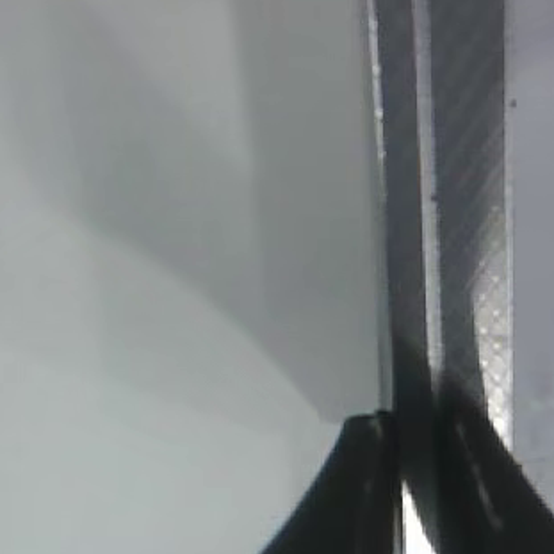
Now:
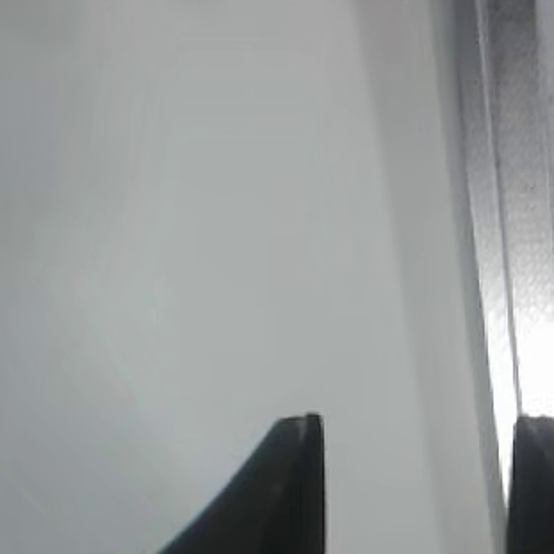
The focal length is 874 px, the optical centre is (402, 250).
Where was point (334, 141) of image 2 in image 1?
[218, 472]
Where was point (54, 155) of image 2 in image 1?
out of view
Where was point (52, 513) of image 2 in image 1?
out of view
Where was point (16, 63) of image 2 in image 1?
out of view
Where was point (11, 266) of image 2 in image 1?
out of view
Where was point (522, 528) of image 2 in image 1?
on the gripper
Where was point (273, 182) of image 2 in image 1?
[130, 521]
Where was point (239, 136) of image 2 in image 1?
[84, 464]
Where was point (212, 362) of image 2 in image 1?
out of view
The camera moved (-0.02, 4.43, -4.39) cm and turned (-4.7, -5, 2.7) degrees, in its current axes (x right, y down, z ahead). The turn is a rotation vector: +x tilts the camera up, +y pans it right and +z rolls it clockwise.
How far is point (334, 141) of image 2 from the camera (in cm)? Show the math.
In image 1: (218, 472)
Lens distortion: small
With the camera's turn undone = (218, 472) rotated by (4.7, 5, -2.7) degrees = (308, 401)
Shift in y = 401 - 141 = 260 px
Pixels from centre = 401 - 250 = 151 px
Depth = (focal length * move down - pixels from centre * move ahead) / shift = (874 * 4.43 - 151 * (-4.39)) / 260 = (3871.82 - (-662.89)) / 260 = 4534.71 / 260 = 17.4 cm
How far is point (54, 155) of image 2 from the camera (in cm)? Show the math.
In image 1: out of view, so can't triangulate
Estimated depth ≈ 17.5 cm
